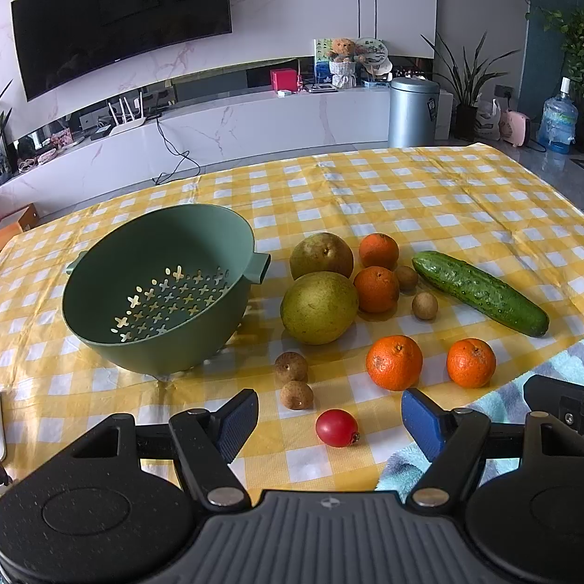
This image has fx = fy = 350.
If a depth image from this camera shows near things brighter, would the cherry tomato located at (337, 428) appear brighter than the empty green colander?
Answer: Yes
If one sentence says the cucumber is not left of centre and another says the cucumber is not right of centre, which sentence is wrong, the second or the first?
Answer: The second
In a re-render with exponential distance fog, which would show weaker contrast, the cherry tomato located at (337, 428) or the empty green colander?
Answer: The empty green colander
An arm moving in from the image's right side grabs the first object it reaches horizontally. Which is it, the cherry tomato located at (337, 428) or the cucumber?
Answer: The cucumber
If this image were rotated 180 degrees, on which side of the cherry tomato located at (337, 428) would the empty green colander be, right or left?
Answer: Right
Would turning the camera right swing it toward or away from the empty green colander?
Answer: Away from
